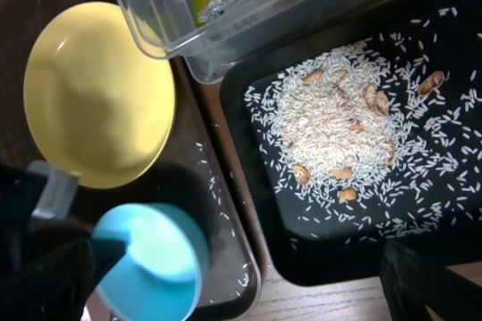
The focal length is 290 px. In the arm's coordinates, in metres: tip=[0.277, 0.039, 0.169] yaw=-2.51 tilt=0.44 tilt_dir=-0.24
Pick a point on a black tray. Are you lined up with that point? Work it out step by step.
Black tray: pixel (326, 261)
Where the gripper would land: (290, 178)
Error right in the image ~ 0.035 m
Error up in the image ~ -0.071 m
Image right, in the arm's axes = (cos(yaw), sin(yaw)) = (cos(-2.51), sin(-2.51)) = (-0.807, -0.590)
Image up, in the arm's axes = (-sin(yaw), cos(yaw)) = (0.590, -0.807)
Move = error right * image right + error up * image up = 0.035 * (-0.807, -0.590) + (-0.071) * (0.590, -0.807) = (-0.070, 0.037) m
New position = tip + move = (0.277, 0.039) + (-0.070, 0.037) = (0.207, 0.076) m
Length of the move = sqrt((-0.070)**2 + 0.037**2) = 0.079 m
Lined up (within 0.02 m)? 0.079 >= 0.02, so no
